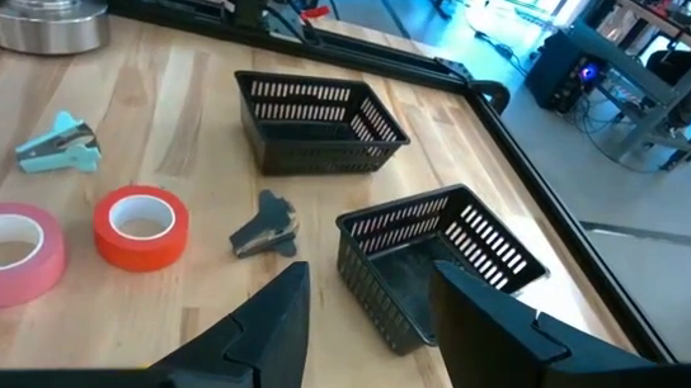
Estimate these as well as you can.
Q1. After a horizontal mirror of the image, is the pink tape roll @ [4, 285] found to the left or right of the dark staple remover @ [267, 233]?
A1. right

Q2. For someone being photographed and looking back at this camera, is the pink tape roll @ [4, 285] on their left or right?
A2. right

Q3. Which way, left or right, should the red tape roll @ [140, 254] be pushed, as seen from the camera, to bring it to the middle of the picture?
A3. right

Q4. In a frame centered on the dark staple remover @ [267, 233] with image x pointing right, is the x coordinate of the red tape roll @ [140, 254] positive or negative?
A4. negative

